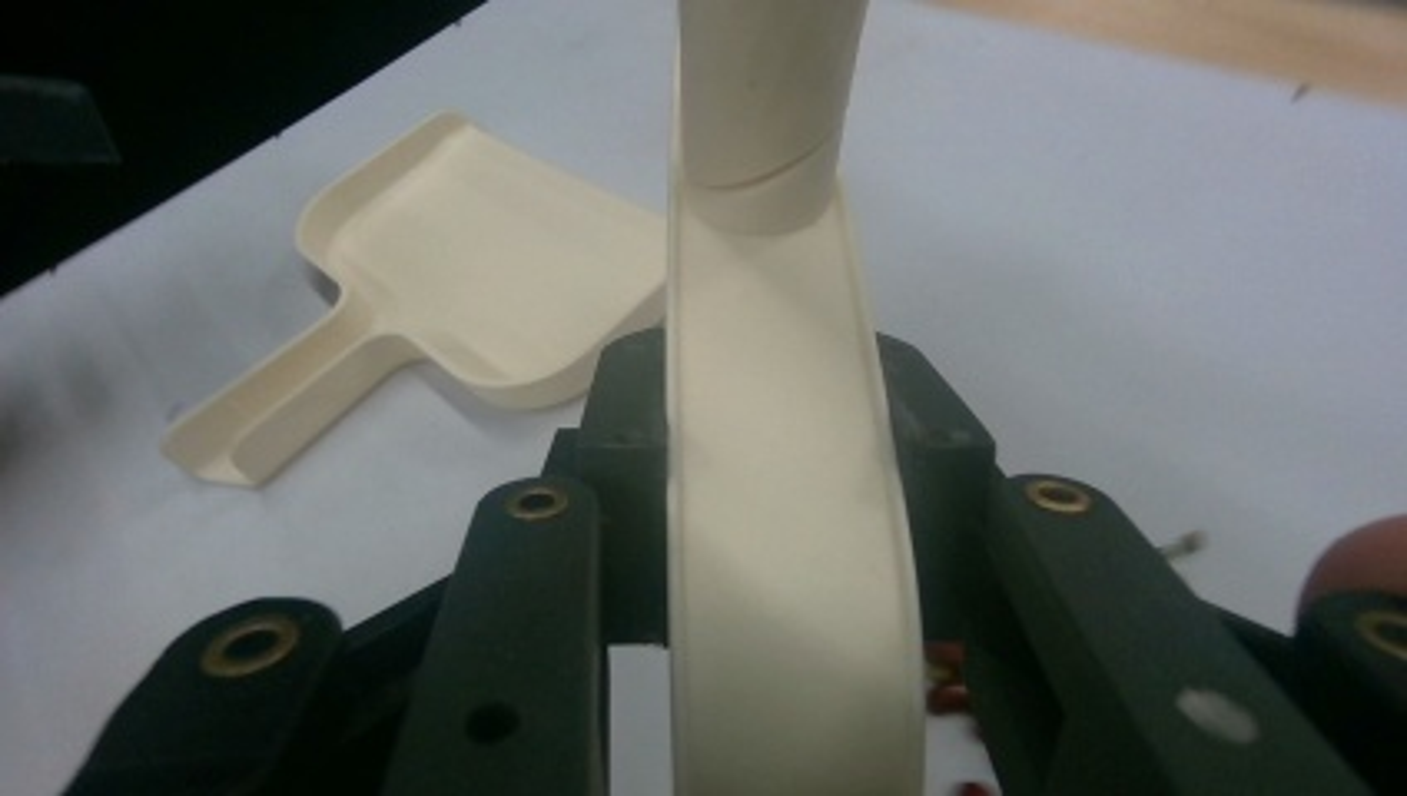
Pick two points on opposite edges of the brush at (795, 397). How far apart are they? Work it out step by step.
Actual size ≈ 2.5 cm
Edge pixels: (668, 397), (884, 397)
Apparent size = 884 - 668 = 216 px
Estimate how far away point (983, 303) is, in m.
0.236
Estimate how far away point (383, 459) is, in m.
0.244
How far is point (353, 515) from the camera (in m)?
0.233
